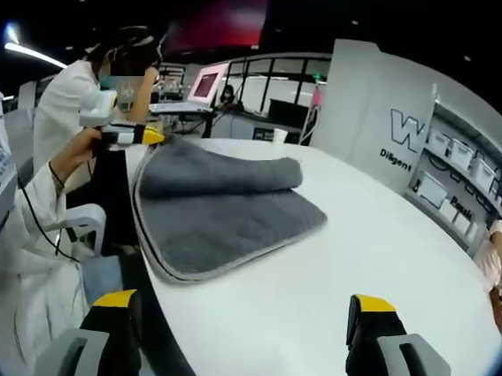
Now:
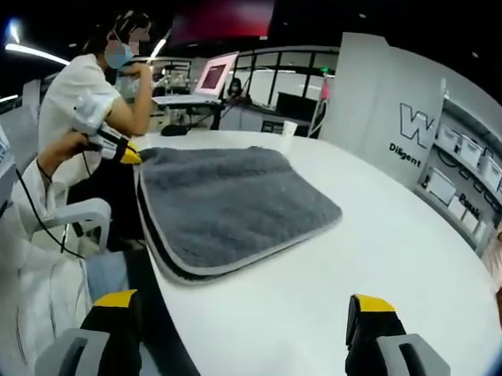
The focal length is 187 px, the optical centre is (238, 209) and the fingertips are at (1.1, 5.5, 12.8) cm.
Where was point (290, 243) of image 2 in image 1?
[276, 247]
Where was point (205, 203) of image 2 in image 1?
[195, 209]
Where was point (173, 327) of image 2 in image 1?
[167, 327]
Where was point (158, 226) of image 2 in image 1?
[151, 231]
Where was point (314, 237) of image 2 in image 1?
[300, 241]
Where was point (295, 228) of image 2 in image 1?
[280, 233]
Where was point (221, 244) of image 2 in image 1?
[210, 248]
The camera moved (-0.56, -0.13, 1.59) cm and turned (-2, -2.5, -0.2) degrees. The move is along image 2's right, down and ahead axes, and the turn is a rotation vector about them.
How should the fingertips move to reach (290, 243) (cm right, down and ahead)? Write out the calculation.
Same point in image 1: (276, 247)
Lens distortion: small
With the camera's turn undone = (276, 247) rotated by (2, 2.5, 0.2) degrees = (284, 241)
Parallax in x = 284 - 290 = -6 px, too small to triangulate
Estimated depth ≈ 23.8 cm
Right of the camera ≈ 6.9 cm
Down from the camera ≈ 4.5 cm
From the fingertips = (right, down, depth) - fingertips = (6.9, 4.5, 23.8) - (1.1, 5.5, 12.8) = (5.8, -1.0, 11.0) cm
Between the fingers? no
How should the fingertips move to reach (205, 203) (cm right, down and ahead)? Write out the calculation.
Same point in image 1: (195, 209)
Lens distortion: small
With the camera's turn undone = (195, 209) rotated by (2, 2.5, 0.2) degrees = (203, 202)
Parallax in x = 203 - 205 = -2 px, too small to triangulate
Estimated depth ≈ 28.1 cm
Right of the camera = (x - centre x) · depth / focal length = (205 - 238) · 28.1 / 187 = -5.0 cm
Down from the camera = (y - centre y) · depth / focal length = (203 - 209) · 28.1 / 187 = -0.9 cm
From the fingertips = (right, down, depth) - fingertips = (-5.0, -0.9, 28.1) - (1.1, 5.5, 12.8) = (-6.1, -6.4, 15.3) cm
Between the fingers? no
